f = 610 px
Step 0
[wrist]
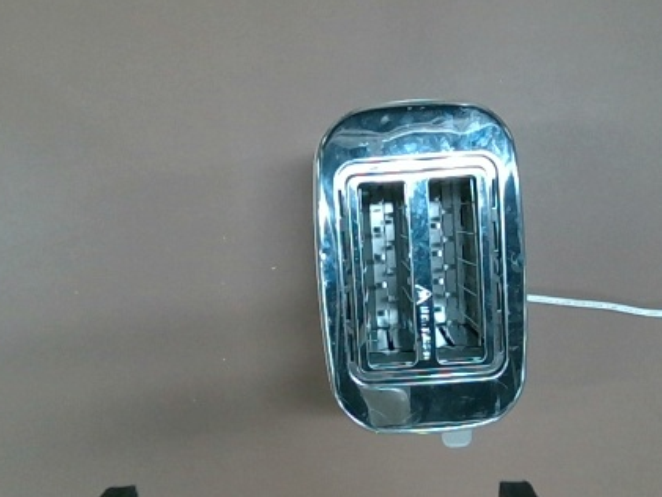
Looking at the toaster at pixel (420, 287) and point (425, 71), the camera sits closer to the toaster at pixel (420, 287).
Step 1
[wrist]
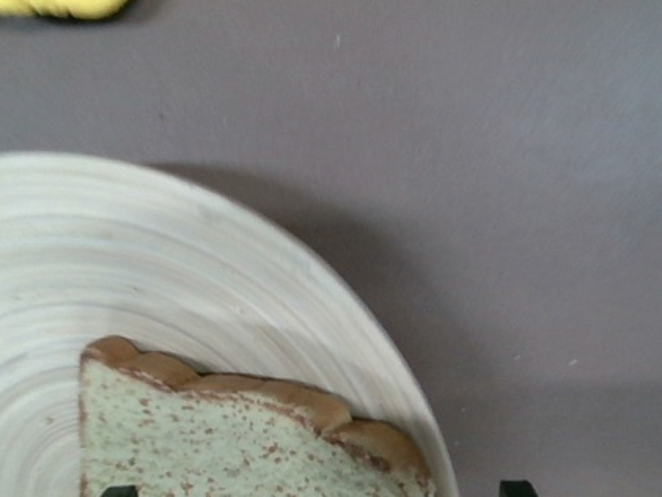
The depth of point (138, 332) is 22.9 centimeters.
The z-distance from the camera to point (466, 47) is 22.2 centimeters.
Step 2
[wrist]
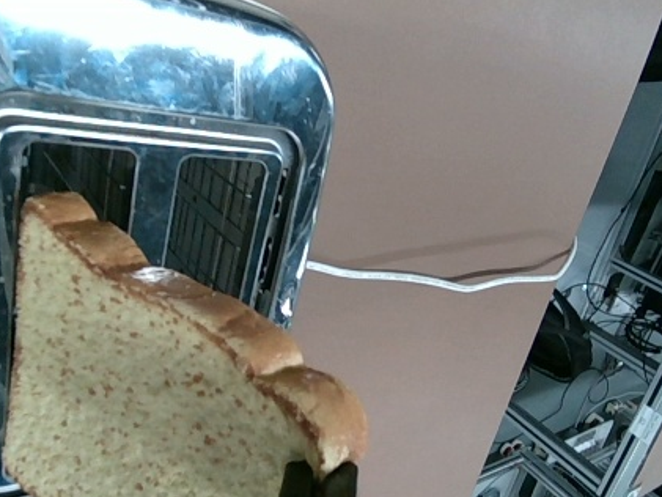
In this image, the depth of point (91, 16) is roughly 18.4 centimeters.
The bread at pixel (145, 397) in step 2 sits 18.5 centimeters from the camera.
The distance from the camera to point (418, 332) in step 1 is 23.4 centimeters.
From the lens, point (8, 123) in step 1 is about 25.0 centimeters away.
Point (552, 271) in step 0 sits 61.6 centimeters from the camera.
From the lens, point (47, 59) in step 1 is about 24.5 centimeters away.
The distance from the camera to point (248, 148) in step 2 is 23.3 centimeters.
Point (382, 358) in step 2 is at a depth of 61.8 centimeters.
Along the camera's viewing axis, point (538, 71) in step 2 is 56.4 centimeters out.
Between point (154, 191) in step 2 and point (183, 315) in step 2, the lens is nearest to point (183, 315) in step 2.
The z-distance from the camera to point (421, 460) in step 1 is 19.4 centimeters.
